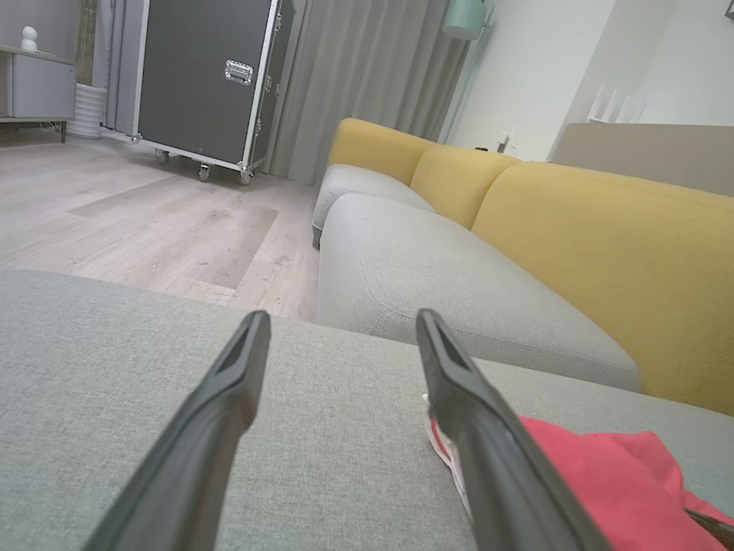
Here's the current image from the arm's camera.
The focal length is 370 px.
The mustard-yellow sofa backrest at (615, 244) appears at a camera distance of 0.92 m.
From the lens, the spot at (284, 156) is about 3.43 m away.
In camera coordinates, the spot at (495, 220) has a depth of 1.50 m.
